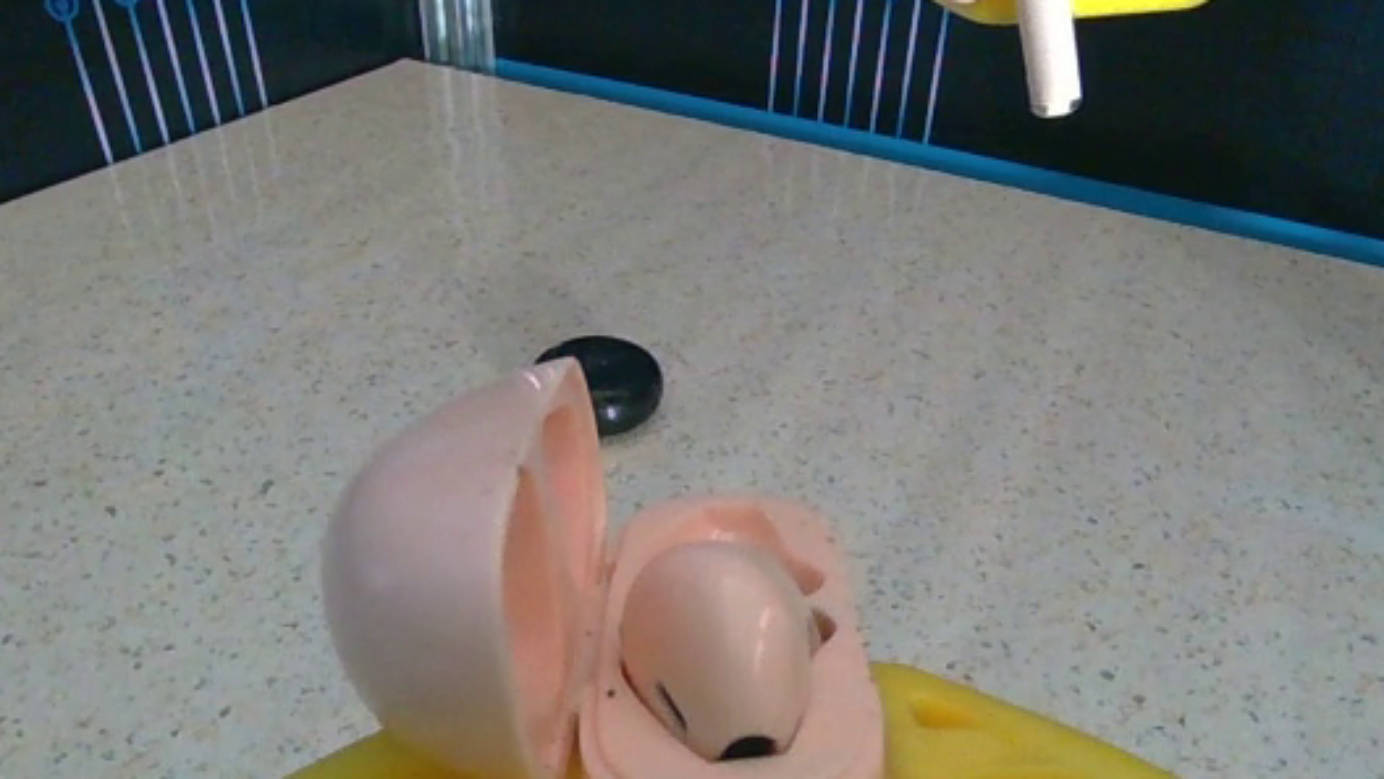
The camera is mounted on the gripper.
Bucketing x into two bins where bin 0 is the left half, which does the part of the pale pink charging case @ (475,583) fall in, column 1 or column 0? column 0
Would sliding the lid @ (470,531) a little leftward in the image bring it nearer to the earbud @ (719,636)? no
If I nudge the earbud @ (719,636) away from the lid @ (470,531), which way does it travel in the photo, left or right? right
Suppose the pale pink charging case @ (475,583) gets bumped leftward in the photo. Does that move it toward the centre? no
